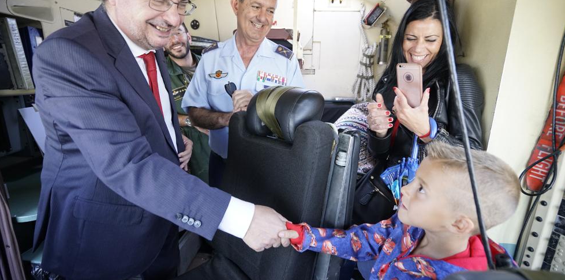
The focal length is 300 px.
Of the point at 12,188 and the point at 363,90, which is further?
the point at 363,90

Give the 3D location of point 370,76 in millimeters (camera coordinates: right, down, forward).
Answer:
(1279, -930, 4442)

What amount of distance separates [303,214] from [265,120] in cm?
33

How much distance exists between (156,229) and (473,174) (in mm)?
1016

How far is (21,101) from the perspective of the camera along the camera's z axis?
5.85ft

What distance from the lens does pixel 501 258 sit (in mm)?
447

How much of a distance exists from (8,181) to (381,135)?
1928 mm

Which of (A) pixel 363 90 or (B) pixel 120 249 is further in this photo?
(A) pixel 363 90

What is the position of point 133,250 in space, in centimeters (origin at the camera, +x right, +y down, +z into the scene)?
(-51, 38, 104)

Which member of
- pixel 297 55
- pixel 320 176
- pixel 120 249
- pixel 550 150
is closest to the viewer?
pixel 320 176

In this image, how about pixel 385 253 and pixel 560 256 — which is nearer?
pixel 385 253

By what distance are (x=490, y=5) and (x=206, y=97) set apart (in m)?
1.50

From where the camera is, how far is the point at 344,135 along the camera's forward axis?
924 mm

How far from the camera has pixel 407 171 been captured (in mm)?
1150

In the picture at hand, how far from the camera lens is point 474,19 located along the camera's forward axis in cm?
132

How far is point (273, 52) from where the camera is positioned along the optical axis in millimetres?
1914

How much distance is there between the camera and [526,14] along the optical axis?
1.10 meters

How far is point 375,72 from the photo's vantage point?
442cm

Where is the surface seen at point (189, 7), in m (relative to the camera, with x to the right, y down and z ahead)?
(-1.03, -1.46, 3.36)

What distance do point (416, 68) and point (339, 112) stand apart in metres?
3.00

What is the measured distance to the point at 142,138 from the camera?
2.73ft

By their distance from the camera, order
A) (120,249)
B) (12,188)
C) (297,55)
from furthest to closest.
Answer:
(297,55) → (12,188) → (120,249)

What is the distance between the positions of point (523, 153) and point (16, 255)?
81.3 inches
